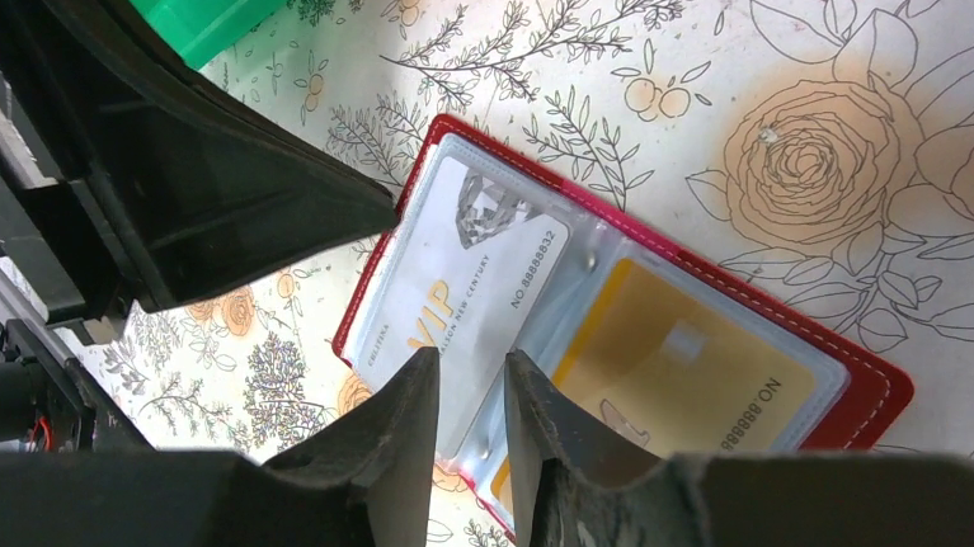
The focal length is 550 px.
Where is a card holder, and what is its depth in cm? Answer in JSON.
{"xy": [514, 267], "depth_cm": 16.1}
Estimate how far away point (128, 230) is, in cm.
15.4
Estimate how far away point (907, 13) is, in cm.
11.9
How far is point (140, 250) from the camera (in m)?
0.158
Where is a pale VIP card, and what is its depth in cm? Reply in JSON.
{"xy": [485, 241], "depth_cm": 16.7}
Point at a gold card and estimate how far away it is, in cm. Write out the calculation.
Position in the image: (687, 382)
Edge pixels: (583, 322), (777, 436)
Size in the image = √((777 - 583)² + (436 - 322)²) = 225 px
Physical size ≈ 5.4 cm
Depth = focal length × physical size / size in the image = 550 × 5.4 / 225 = 13.2 cm
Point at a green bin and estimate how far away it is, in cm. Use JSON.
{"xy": [201, 14], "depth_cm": 22.8}
